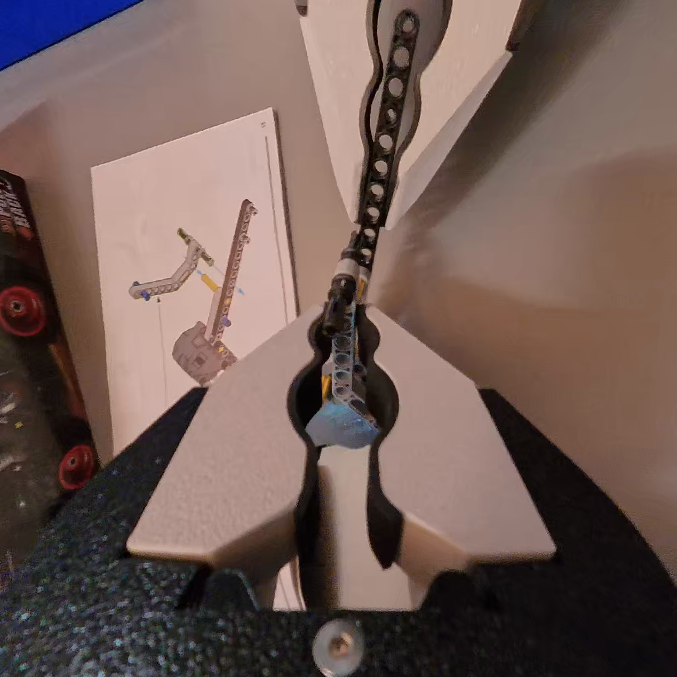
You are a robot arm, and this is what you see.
From this vantage point, how far off is the lego assembly at pixel (343, 387)?
roughly 138 mm
What's the range from the camera to the open instruction booklet at pixel (190, 229)?
roughly 251 mm
Estimate how far from the lens the spot at (155, 98) is.
roughly 265 mm
